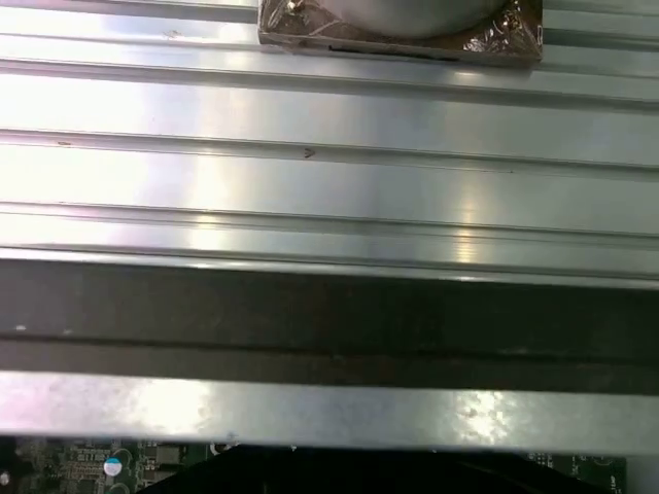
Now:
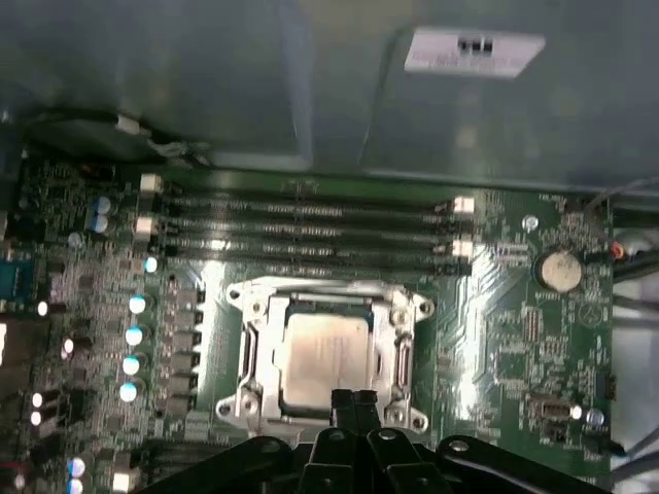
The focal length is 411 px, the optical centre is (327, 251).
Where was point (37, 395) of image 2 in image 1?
out of view
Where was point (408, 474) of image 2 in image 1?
on the gripper
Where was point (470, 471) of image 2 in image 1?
on the gripper
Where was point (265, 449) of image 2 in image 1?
on the gripper
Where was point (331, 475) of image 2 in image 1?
on the gripper
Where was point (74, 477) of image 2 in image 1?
out of view
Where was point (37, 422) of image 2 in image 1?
out of view
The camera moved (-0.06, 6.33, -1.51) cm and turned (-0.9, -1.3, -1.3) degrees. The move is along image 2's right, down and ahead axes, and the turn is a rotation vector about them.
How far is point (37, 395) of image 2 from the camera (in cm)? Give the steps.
Match in image 1: out of view, so can't triangulate
Estimated depth ≈ 18.6 cm
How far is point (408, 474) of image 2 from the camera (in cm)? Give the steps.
Match in image 1: it moves with the camera, so can't triangulate
Estimated depth ≈ 8.9 cm
